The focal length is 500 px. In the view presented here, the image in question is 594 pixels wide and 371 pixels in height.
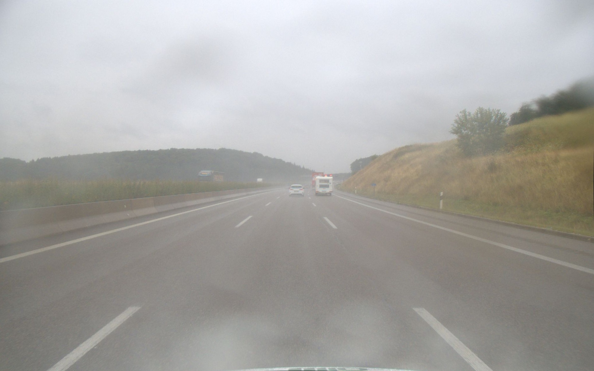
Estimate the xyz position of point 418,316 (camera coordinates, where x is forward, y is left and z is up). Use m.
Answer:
(5.81, -1.36, -1.49)

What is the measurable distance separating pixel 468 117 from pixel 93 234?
48.2 metres

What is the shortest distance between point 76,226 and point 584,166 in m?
23.1

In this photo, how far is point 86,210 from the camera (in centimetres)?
1685

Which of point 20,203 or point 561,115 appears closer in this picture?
point 20,203

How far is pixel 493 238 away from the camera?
1443 centimetres

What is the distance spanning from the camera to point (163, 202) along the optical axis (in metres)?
26.7

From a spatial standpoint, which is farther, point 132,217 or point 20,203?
point 132,217

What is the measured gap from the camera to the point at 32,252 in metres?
10.8

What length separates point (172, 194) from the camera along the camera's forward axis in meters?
30.0

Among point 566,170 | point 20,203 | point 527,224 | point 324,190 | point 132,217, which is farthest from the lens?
point 324,190

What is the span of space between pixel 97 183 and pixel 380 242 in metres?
12.5

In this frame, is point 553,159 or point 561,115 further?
point 561,115

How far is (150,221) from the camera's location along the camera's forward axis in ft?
65.4

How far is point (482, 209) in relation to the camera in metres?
29.8

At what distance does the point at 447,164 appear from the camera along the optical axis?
53.4m

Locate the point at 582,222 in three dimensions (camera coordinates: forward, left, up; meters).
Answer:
(19.44, -10.92, -1.49)

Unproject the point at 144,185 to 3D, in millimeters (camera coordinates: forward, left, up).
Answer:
(25559, 8033, -130)

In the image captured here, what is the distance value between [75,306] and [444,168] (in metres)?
49.6

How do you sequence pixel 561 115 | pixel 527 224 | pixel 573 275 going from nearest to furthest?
pixel 573 275 → pixel 527 224 → pixel 561 115

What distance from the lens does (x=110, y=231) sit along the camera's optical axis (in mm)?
15712

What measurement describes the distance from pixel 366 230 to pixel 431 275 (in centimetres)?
815

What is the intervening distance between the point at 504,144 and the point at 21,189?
49.2 m
